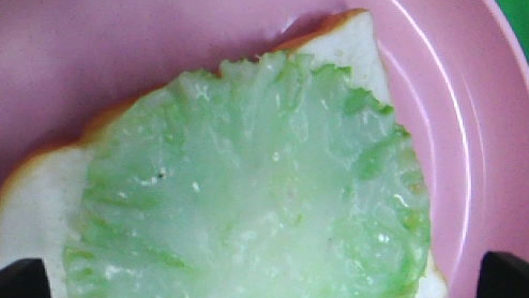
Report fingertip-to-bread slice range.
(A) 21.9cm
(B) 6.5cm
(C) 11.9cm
B

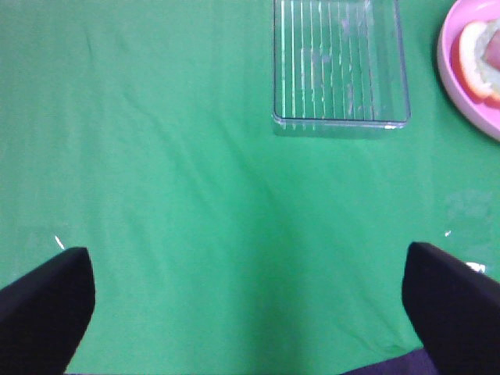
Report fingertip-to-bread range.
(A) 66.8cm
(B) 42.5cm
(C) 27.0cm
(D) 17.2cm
B

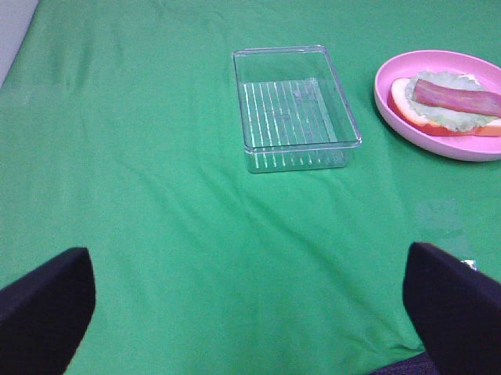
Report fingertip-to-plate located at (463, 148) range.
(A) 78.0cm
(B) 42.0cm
B

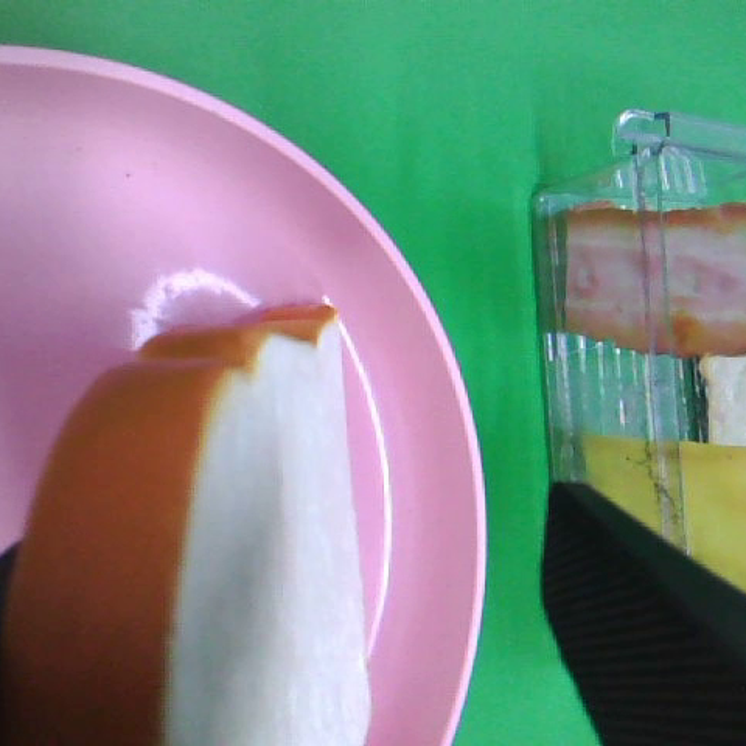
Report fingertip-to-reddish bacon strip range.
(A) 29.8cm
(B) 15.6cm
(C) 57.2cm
B

